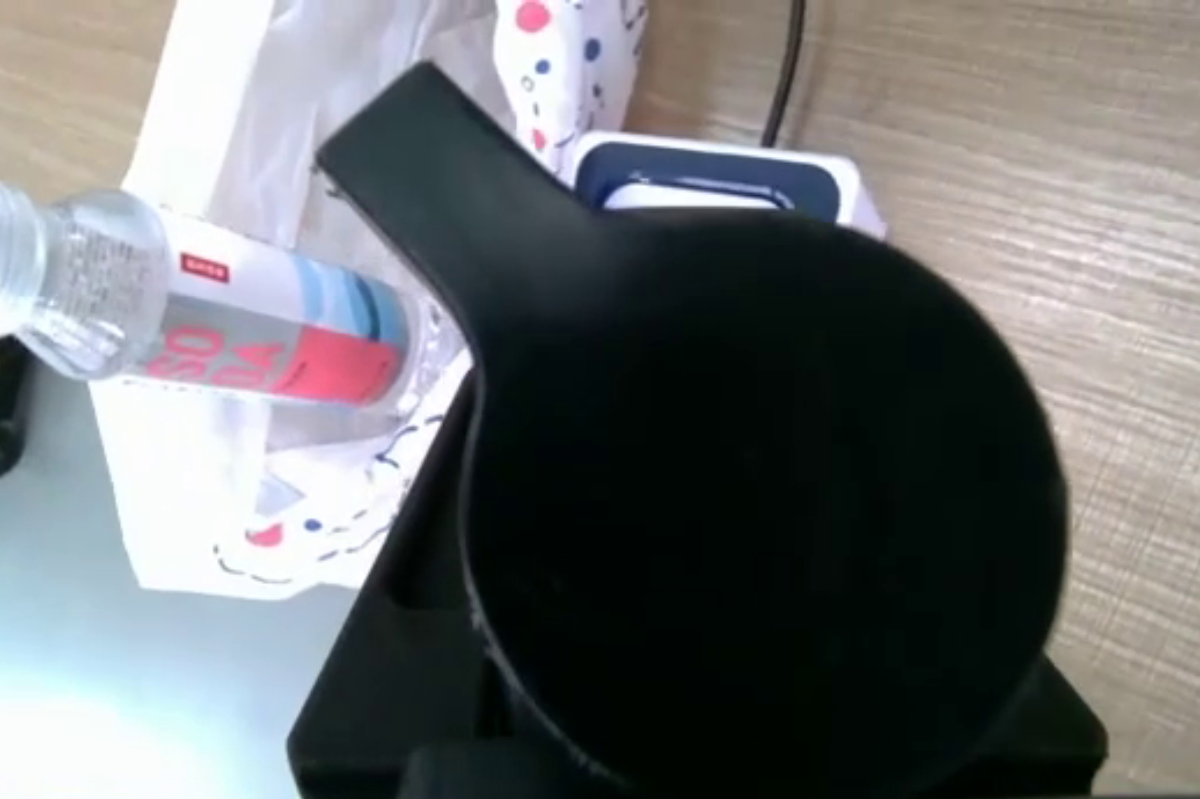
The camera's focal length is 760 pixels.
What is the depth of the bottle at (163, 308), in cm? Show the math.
True size ≈ 4.9 cm
Edge pixels: (140, 378), (193, 220)
Apparent size = √((193 − 140)² + (378 − 220)²) = 167 px
Depth = focal length × true size / apparent size = 760 × 4.9 / 167 = 22.3 cm
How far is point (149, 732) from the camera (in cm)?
140.1
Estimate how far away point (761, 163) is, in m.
0.222
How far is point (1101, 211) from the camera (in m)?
0.243
